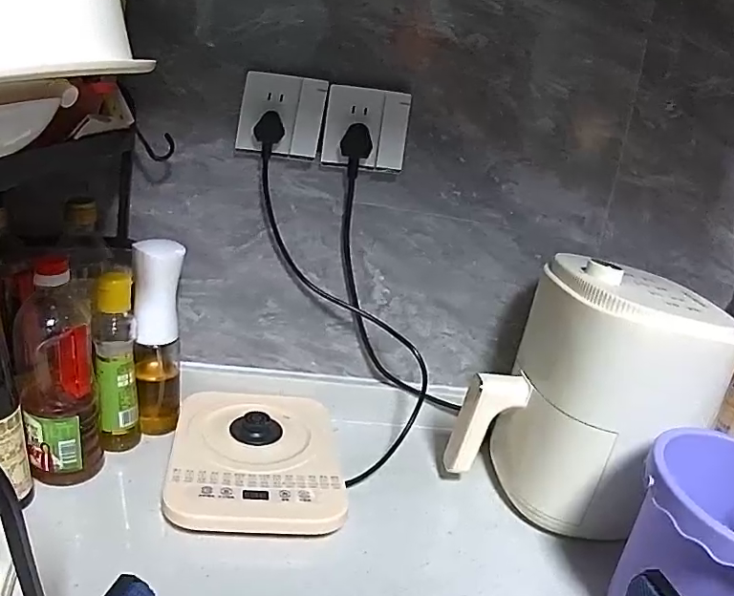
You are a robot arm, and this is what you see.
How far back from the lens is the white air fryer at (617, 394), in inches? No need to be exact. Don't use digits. nineteen inches
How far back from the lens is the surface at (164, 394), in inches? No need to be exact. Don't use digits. twenty-four inches
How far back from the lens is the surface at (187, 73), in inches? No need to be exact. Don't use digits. twenty-three inches
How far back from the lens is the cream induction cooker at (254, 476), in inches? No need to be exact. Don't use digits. twenty-one inches
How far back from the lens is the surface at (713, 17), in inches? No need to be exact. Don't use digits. twenty-four inches
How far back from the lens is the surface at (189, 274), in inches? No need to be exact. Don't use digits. twenty-five inches
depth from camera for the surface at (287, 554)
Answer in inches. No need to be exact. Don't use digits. nineteen inches
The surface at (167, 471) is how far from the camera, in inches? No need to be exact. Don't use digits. twenty inches
